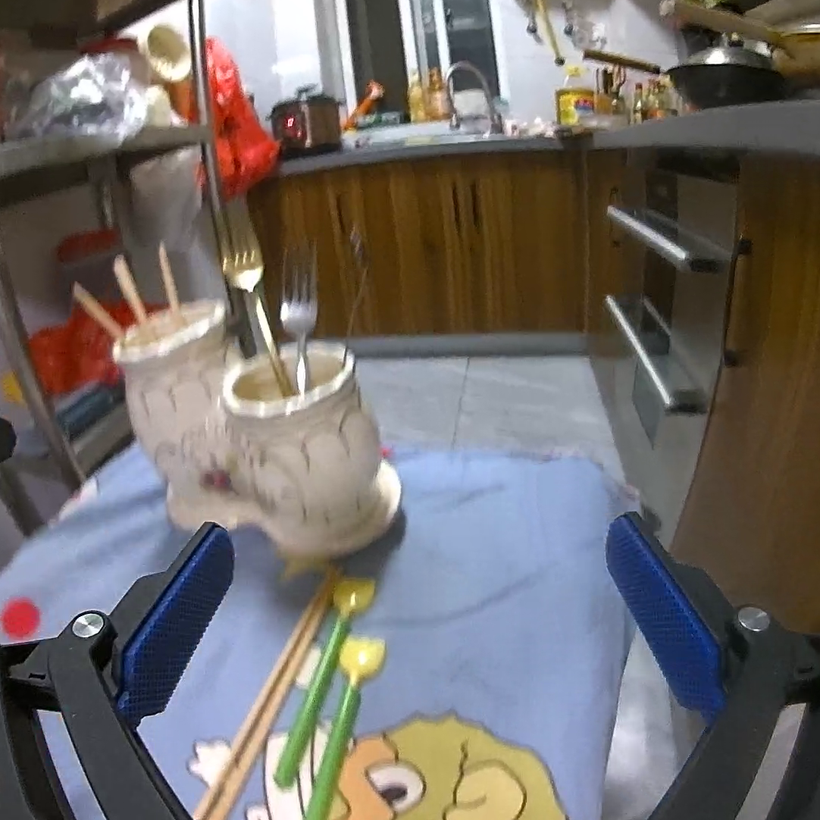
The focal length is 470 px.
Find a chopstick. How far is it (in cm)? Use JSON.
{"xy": [255, 733], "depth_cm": 17.5}
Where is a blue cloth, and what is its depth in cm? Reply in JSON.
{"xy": [474, 770], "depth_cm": 15.6}
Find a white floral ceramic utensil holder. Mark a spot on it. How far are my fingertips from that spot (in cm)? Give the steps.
Where the fingertips would meet: at (427, 522), depth ≈ 12.9 cm
White floral ceramic utensil holder: at (314, 469), depth ≈ 24.3 cm
Forward = object depth - fingertip depth = 24.3 - 12.9 = 11.4 cm
Right of the fingertips ≈ -6.0 cm
Down from the fingertips ≈ 0.4 cm
Distance = √(forward² + right² + down²) = √(11.4² + (-6.0)² + 0.4²) = 12.9 cm
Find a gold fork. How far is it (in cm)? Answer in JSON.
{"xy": [242, 254], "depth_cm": 28.9}
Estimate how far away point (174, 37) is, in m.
0.889
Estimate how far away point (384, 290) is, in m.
1.627
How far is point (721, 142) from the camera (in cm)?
36.3
